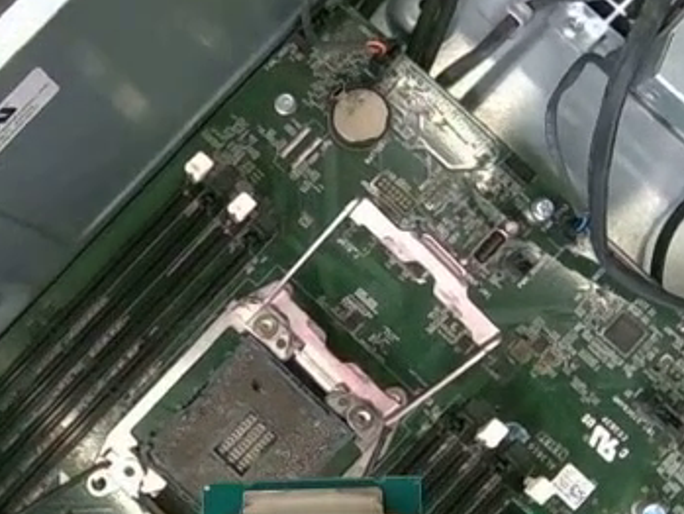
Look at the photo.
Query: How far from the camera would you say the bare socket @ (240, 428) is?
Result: About 27.1 cm
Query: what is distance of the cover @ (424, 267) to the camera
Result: About 28.5 cm
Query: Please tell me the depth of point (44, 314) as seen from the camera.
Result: About 27.4 cm
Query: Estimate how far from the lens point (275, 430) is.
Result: About 27.2 cm
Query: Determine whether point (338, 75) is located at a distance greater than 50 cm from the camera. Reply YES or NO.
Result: NO
